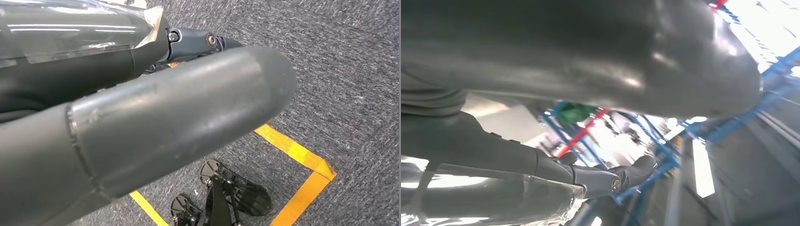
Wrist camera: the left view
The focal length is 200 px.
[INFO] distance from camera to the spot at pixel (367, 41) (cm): 19.0
